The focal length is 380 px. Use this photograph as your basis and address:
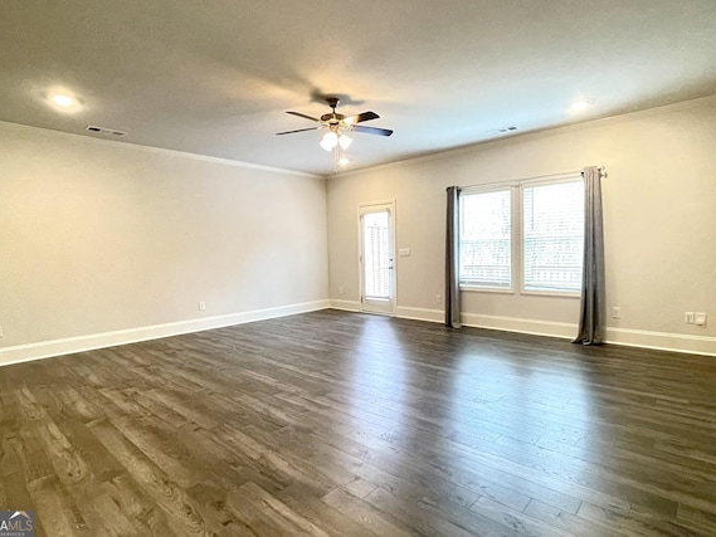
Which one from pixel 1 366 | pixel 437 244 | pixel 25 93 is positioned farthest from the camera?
pixel 437 244

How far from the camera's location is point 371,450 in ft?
8.27

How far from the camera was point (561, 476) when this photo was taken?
7.21 feet

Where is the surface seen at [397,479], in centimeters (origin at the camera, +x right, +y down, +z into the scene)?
(22, 121, 219)

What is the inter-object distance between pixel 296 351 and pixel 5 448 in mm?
2914

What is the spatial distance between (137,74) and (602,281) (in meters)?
5.77

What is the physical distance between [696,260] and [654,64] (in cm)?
239

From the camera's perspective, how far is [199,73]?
11.3 ft

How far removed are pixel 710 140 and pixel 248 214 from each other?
670cm

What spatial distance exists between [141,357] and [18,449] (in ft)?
7.71

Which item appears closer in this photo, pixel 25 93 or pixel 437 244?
pixel 25 93

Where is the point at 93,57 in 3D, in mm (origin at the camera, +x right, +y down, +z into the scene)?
(-2153, -1722, 3125)

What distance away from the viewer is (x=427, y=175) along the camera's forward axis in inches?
272

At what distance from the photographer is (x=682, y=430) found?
2.69 meters

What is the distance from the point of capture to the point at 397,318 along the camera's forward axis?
288 inches

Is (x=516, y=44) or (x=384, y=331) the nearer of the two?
(x=516, y=44)

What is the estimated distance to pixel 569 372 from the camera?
13.0 ft

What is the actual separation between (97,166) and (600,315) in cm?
724

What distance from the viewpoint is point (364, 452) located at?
2510 mm

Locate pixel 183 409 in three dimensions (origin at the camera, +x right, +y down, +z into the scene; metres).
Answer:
(-1.49, 1.20, 3.26)

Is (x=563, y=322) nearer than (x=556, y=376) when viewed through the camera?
No

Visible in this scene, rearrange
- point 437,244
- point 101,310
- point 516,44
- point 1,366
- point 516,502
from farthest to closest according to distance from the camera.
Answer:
1. point 437,244
2. point 101,310
3. point 1,366
4. point 516,44
5. point 516,502

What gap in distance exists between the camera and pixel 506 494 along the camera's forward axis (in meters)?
2.04
